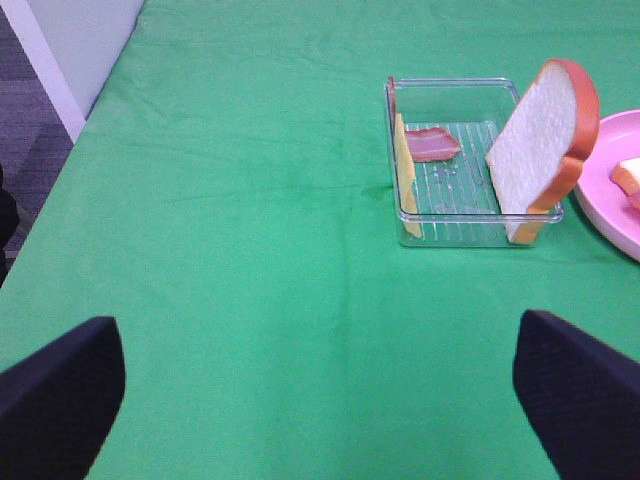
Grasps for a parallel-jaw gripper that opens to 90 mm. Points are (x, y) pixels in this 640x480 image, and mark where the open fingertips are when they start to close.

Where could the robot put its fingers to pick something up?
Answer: [[377, 143], [417, 159]]

